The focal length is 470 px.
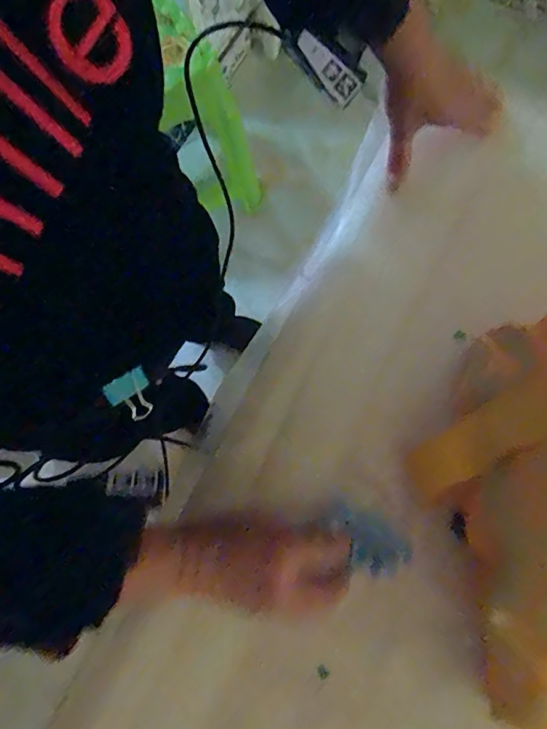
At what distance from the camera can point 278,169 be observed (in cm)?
43.9

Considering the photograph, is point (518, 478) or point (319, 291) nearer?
point (518, 478)

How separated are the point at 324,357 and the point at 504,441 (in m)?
0.176

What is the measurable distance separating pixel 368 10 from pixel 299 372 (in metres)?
0.297

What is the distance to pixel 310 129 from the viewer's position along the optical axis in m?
0.407

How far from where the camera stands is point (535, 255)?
0.457 m

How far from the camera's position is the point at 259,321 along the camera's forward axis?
1.529ft

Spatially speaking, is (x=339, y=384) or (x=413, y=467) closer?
(x=413, y=467)

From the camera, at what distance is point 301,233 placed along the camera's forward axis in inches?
18.03

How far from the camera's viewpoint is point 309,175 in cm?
43.1

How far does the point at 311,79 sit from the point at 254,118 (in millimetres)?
62

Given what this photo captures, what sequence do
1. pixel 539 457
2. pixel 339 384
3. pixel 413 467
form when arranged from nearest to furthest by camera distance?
pixel 539 457, pixel 413 467, pixel 339 384

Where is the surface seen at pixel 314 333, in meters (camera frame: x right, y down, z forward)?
(0.040, -0.031, 0.467)

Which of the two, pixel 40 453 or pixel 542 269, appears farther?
pixel 542 269

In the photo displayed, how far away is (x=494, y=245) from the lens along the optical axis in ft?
1.538

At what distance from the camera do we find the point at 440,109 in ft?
1.404

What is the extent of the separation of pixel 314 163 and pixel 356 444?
10.04 inches

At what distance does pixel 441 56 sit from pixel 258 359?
30.4 cm

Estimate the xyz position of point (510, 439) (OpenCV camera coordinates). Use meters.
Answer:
(0.173, 0.054, 0.344)

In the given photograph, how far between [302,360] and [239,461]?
115 mm

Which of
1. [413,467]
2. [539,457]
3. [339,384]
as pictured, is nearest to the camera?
[539,457]

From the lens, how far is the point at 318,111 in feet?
1.301

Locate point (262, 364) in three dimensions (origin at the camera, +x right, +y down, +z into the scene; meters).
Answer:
(-0.011, 0.000, 0.456)
